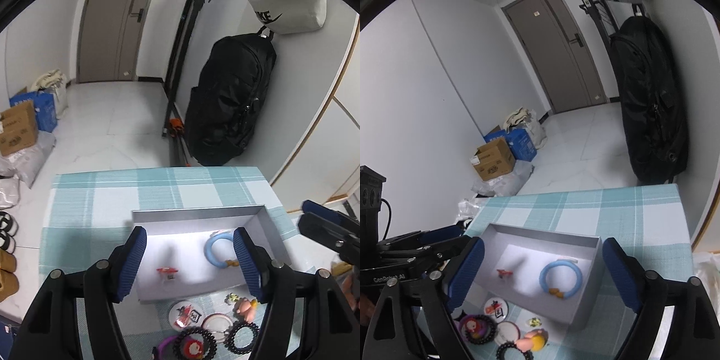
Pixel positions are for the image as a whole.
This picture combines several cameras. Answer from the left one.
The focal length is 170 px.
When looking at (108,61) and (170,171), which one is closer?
(170,171)

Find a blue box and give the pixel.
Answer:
(44, 109)

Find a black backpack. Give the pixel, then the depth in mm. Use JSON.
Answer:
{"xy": [228, 102], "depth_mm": 408}

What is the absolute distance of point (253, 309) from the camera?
0.494 feet

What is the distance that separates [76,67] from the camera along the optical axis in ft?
5.251

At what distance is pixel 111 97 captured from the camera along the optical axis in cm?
152.5

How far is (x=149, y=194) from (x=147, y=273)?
0.129m

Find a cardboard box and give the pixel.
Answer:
(16, 129)

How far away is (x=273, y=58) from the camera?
332mm

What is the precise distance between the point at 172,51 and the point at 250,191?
204.1cm

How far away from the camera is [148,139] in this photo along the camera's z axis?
111.9 cm

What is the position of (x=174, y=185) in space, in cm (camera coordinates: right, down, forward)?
(-1.0, 1.1, 30.3)

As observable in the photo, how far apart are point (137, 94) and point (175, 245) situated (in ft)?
6.023

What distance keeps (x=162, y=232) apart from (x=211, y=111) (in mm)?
368

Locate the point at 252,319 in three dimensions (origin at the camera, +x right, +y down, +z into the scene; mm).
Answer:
(85, 167, 140)

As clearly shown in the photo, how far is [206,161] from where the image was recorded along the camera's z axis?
0.566 m

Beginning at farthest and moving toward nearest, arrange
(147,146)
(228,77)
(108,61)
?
(108,61) > (147,146) > (228,77)

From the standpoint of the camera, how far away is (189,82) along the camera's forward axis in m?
1.033

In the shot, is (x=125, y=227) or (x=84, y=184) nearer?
(x=125, y=227)

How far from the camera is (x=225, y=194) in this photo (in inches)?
12.27
